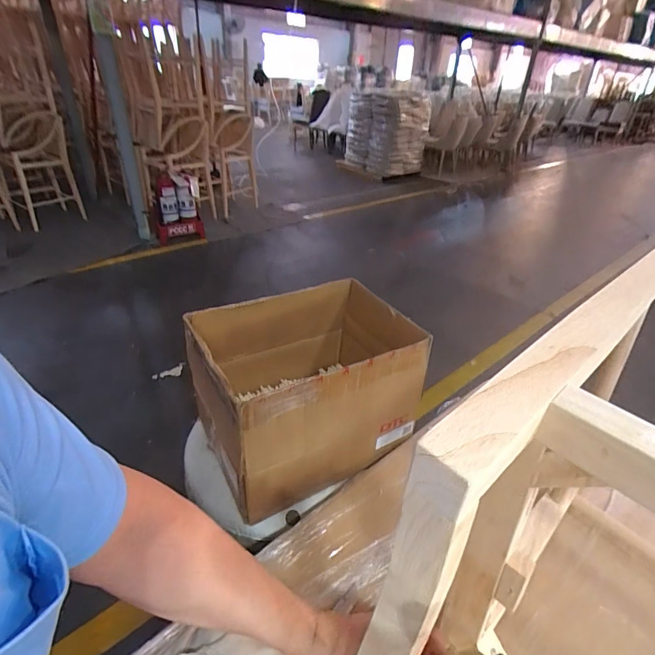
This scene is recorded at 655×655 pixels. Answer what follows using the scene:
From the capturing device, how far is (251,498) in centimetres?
69.3

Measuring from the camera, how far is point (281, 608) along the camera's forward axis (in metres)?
0.41

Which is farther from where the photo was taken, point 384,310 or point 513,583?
point 384,310

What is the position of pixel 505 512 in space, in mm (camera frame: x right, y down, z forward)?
(157, 163, 352)

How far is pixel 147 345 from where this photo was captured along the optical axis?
7.565ft

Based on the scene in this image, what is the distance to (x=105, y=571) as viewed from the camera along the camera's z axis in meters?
0.35

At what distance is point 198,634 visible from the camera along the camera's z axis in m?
0.53

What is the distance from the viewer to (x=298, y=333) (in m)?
0.92

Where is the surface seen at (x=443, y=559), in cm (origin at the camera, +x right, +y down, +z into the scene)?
(7.8, 15.5, 26.9)

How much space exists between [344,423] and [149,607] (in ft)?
1.39

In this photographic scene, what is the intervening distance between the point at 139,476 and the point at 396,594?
0.26 metres

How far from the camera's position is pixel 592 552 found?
67.0 cm

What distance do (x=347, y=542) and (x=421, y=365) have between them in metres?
0.33

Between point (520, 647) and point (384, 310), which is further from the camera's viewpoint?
point (384, 310)

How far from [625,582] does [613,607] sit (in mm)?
55

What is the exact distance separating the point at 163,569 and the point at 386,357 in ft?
1.50

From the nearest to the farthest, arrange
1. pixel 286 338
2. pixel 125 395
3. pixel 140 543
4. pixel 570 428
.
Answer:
pixel 570 428, pixel 140 543, pixel 286 338, pixel 125 395

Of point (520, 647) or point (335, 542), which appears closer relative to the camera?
point (520, 647)

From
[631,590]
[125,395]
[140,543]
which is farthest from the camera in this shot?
[125,395]

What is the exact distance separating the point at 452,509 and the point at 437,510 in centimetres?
1.4

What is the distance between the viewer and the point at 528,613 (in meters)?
0.59

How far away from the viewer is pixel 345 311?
0.99 m

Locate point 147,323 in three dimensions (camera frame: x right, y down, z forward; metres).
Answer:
(-1.115, -0.025, 2.480)
